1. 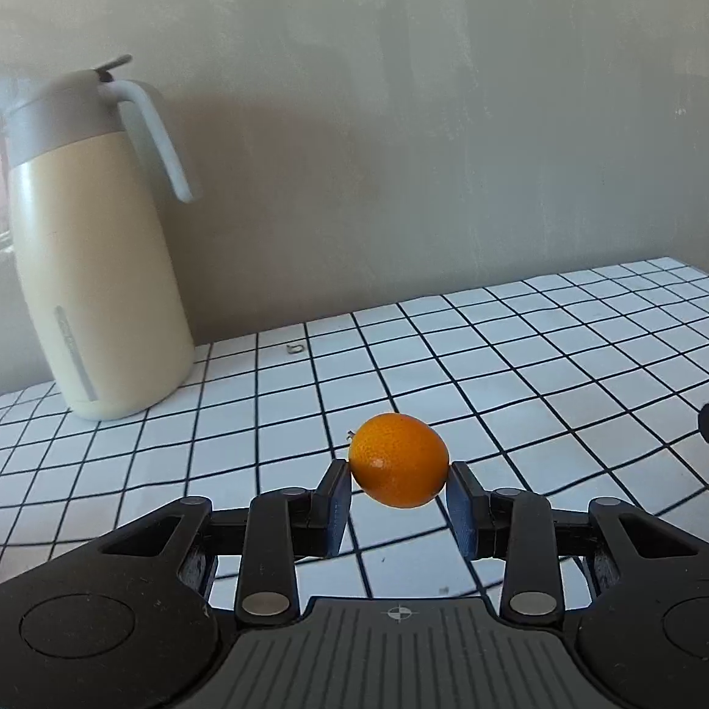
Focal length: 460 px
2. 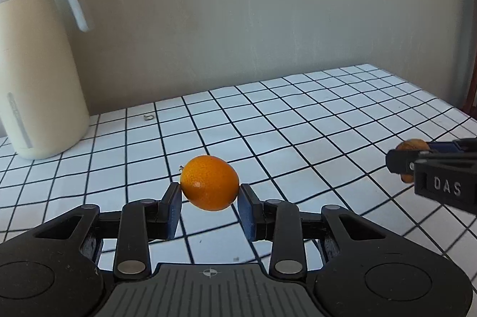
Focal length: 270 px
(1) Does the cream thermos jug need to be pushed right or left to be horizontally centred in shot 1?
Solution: Right
